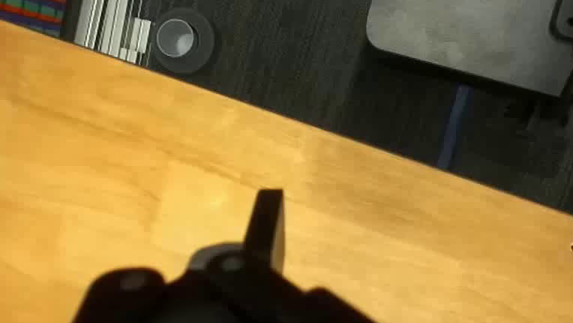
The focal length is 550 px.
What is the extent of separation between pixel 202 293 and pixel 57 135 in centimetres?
44.5

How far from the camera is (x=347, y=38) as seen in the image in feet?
4.244

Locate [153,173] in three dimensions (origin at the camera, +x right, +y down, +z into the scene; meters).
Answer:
(-0.116, 0.011, 0.497)

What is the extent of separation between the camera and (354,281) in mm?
468

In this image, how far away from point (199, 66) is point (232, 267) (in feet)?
4.220

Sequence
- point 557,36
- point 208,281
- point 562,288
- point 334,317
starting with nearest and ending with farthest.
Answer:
point 334,317
point 208,281
point 562,288
point 557,36

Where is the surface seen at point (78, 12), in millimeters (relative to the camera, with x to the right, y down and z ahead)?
(-414, -299, 1135)

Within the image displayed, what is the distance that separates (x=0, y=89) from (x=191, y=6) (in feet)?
2.954

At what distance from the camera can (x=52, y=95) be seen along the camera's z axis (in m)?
0.512

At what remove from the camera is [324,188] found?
0.466 meters

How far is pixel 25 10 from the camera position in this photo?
2.936 ft

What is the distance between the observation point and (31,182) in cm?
52.2

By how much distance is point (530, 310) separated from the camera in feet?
1.441

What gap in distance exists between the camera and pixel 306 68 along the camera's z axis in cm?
132.0

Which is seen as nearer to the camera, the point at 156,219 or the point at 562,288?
the point at 562,288

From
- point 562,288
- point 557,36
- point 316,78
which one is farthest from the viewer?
point 316,78

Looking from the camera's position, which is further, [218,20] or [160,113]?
[218,20]

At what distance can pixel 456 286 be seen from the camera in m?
0.450

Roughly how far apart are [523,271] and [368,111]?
0.885 m

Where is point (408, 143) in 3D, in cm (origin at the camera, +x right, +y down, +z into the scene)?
(29.0, -4.4, 128.5)

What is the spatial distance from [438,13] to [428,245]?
0.213 metres

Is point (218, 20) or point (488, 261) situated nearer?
point (488, 261)

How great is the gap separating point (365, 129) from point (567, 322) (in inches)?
35.23
